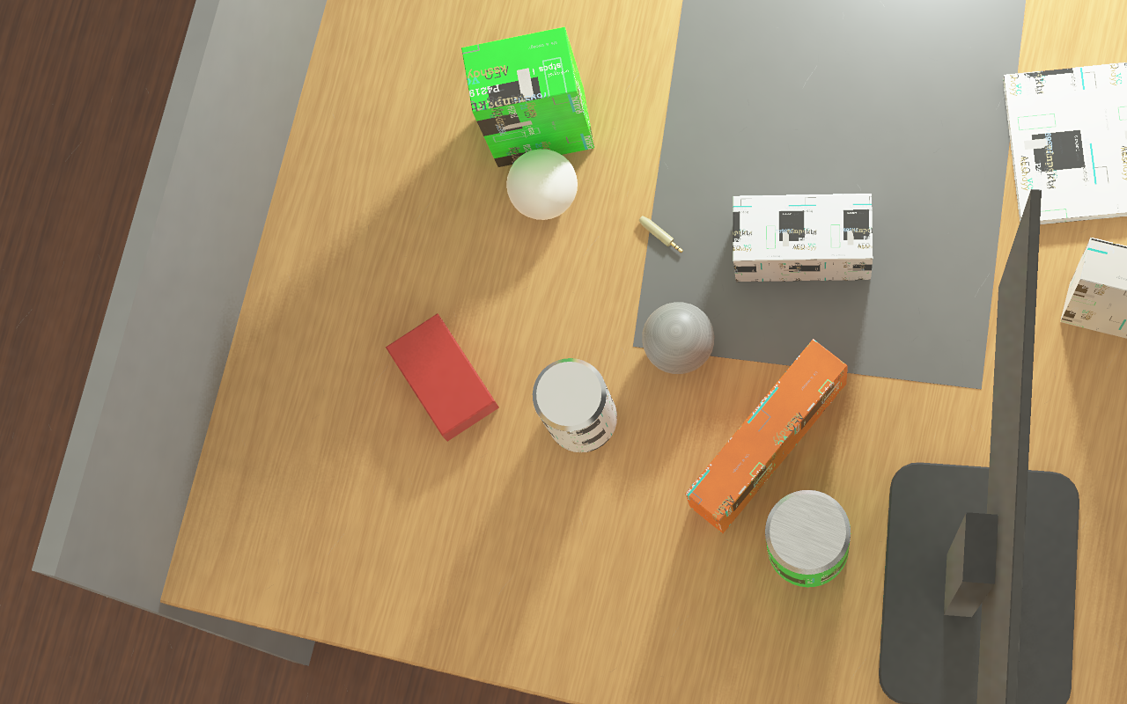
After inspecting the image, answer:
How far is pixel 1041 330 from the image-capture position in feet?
6.986

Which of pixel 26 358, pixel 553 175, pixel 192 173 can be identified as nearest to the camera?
pixel 192 173

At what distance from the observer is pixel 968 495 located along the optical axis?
2.095 meters

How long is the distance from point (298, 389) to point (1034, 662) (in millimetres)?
726

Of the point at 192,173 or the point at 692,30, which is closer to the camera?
the point at 192,173

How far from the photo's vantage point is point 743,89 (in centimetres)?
220.7

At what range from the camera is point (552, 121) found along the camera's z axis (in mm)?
2111

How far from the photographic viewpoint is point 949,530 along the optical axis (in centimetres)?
209.0

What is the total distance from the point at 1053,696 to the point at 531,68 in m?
0.726

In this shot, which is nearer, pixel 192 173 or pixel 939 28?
pixel 192 173

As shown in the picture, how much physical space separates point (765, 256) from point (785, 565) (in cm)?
28.5

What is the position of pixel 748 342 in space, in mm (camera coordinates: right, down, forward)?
(173, -9, 2155)

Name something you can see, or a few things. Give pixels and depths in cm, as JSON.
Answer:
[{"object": "block", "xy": [442, 377], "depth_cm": 214.6}]

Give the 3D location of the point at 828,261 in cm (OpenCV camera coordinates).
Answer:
(24.0, -8.2, 209.0)

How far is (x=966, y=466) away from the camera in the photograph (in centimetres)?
210.1

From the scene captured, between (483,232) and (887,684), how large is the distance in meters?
0.568

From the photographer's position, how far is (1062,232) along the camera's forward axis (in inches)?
84.50

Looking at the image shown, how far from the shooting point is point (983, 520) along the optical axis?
1.821 m
